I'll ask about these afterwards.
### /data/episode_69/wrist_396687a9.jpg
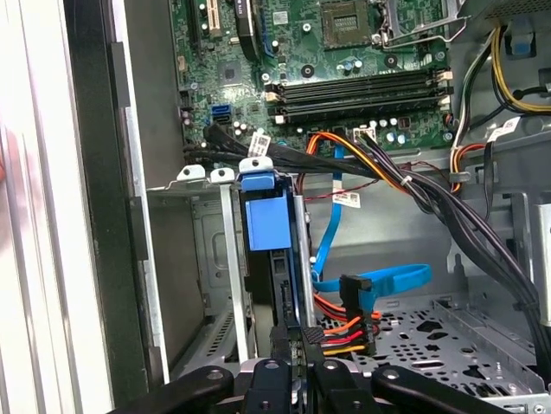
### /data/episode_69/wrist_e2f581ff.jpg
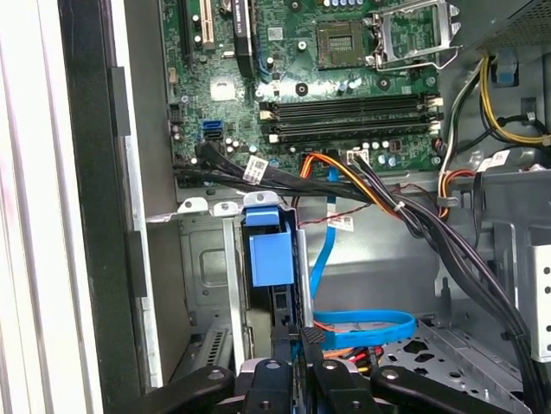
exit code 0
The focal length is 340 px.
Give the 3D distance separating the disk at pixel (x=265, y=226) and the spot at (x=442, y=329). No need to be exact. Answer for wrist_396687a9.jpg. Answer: Approximately 192 mm.
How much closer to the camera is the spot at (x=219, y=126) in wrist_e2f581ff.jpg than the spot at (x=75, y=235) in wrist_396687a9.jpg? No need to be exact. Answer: 48 mm.
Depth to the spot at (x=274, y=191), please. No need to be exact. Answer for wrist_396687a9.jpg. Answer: Approximately 186 mm.
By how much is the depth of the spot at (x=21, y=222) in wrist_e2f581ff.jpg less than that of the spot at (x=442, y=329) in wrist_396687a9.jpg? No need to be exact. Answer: 125 mm.
